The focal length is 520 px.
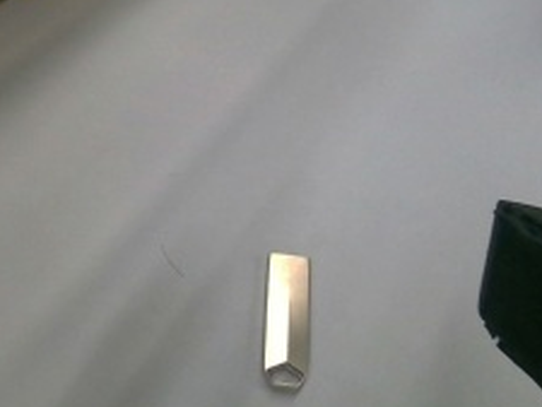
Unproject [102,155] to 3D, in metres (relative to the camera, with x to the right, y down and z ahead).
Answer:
(-0.057, -0.016, 0.170)

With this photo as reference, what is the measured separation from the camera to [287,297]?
6.01 inches

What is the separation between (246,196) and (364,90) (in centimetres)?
6.5

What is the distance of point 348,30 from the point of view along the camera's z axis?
215mm

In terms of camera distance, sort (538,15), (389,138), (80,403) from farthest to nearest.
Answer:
(538,15) → (389,138) → (80,403)

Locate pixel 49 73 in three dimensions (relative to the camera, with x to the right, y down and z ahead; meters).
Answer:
(-0.083, -0.049, 0.185)

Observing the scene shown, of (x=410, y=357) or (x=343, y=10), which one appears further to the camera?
(x=343, y=10)

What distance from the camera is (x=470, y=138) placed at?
0.194 metres

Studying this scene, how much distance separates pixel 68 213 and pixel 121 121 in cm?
4.0

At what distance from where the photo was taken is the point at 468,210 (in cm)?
17.9

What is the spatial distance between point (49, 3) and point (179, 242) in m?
0.123

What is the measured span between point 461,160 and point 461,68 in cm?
4.4

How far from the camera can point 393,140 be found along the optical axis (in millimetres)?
190

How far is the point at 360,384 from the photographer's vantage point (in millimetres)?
146

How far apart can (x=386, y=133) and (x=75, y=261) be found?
0.114m

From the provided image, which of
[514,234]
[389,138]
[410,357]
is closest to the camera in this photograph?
[514,234]

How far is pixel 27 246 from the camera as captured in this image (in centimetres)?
14.9

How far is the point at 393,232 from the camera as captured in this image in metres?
0.171

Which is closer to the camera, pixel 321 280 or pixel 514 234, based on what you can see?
pixel 514 234

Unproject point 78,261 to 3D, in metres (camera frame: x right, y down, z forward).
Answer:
(-0.058, 0.017, 0.150)

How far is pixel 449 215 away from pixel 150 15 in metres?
0.135

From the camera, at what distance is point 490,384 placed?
151 mm

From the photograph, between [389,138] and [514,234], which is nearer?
[514,234]
